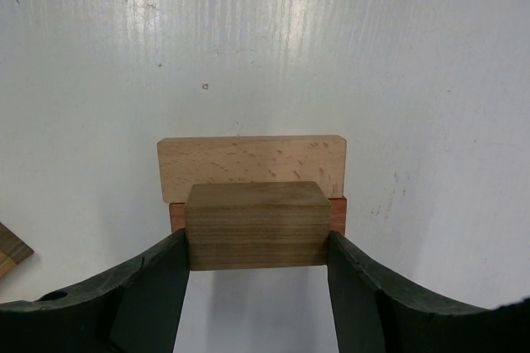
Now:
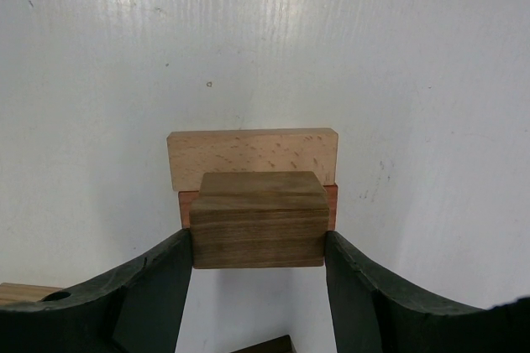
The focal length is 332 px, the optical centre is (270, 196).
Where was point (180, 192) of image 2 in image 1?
[171, 204]
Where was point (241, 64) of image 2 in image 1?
[240, 64]
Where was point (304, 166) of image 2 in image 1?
[309, 176]
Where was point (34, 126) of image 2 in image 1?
[18, 130]
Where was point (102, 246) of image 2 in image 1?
[88, 263]
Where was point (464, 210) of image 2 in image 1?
[491, 228]
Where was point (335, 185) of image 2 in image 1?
[344, 198]
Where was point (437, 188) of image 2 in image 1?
[458, 203]
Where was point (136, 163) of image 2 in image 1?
[125, 172]
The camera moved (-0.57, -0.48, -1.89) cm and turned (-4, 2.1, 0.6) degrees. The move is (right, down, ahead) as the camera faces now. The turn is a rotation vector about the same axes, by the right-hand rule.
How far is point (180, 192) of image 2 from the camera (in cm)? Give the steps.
Same point in image 1: (171, 204)
Lens distortion: small
Without the rotation = (171, 204) rotated by (4, -2.1, -0.6) degrees = (157, 182)
Parallax in x = 157 − 180 = -23 px
Pixels from centre = 157 − 270 = -113 px
Depth = (focal length × move right − pixels from centre × move ahead) / parallax = (332 × (-0.57) − (-113) × (-1.89)) / (-23) = (-189.24 − 213.57) / (-23) = -402.81 / (-23) = 17.5 cm
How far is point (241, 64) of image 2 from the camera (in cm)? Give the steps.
Same point in image 1: (240, 64)
Lens distortion: small
Without the rotation = (240, 64) rotated by (4, -2.1, -0.6) degrees = (225, 36)
Parallax in y = 36 − 64 = -28 px
Pixels from centre = 36 − 196 = -160 px
Depth = (focal length × move down − pixels from centre × move ahead) / parallax = (332 × (-0.48) − (-160) × (-1.89)) / (-28) = (-159.36 − 302.4) / (-28) = -461.76 / (-28) = 16.5 cm
